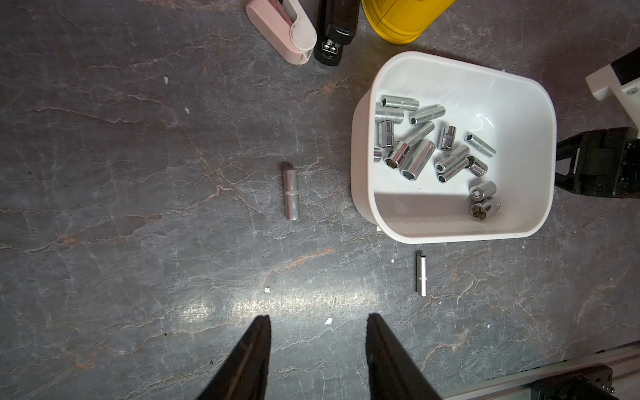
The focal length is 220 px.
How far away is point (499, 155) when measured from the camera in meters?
0.318

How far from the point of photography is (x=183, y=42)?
0.683 ft

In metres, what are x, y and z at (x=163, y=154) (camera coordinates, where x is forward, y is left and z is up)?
(0.206, 0.141, 0.038)

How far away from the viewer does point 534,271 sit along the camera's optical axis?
0.355m

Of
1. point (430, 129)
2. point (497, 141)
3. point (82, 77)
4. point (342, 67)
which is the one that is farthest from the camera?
point (497, 141)

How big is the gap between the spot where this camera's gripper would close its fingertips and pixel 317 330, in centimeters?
18.1

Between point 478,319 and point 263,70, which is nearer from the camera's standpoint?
point 263,70

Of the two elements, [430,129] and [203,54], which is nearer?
[203,54]

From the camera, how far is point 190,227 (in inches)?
8.41

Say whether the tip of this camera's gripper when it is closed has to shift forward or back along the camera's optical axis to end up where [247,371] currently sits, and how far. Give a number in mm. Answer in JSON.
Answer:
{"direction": "back", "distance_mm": 28}

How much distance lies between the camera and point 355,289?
10.44 inches

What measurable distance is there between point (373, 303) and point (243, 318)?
0.492 feet

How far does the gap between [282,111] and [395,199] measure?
0.163 m

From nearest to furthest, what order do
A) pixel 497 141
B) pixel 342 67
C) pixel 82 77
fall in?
pixel 82 77 → pixel 342 67 → pixel 497 141

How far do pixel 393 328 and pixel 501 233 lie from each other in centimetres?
16.1

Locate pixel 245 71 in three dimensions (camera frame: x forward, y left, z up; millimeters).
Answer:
(224, 72, 119)

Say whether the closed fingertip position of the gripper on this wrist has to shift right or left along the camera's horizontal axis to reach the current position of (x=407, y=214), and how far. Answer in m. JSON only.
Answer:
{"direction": "right", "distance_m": 0.111}

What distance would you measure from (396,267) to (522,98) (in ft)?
0.790

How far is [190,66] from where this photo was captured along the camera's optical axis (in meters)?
0.210

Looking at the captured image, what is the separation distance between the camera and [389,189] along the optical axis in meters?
0.270

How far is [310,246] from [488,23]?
0.376 metres

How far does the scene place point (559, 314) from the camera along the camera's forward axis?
0.376m

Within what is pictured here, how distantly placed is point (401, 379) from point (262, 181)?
0.199 metres

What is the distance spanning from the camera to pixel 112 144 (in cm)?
19.5

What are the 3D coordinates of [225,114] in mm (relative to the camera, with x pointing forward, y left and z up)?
(220, 91, 77)

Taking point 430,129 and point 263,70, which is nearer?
point 263,70

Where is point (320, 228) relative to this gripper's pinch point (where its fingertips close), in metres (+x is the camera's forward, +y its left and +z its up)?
(0.156, -0.003, 0.019)
